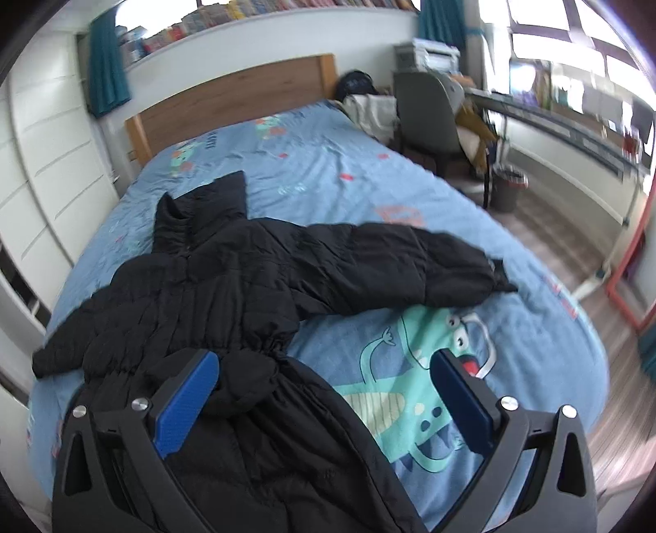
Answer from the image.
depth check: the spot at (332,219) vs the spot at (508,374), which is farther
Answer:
The spot at (332,219).
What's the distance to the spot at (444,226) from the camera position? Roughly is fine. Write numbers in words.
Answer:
Forty-nine centimetres.
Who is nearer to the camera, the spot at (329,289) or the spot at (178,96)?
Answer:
The spot at (329,289).
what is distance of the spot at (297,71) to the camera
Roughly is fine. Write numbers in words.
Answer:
One hundred thirty-one centimetres.
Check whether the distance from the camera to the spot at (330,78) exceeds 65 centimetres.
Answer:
Yes.
